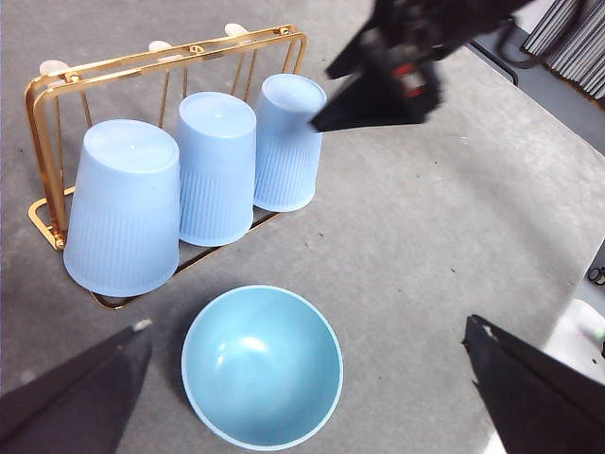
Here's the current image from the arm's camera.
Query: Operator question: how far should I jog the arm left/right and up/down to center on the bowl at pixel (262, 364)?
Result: Left 0.04 meters / down 0.16 meters
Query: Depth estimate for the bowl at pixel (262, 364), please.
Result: 0.36 meters
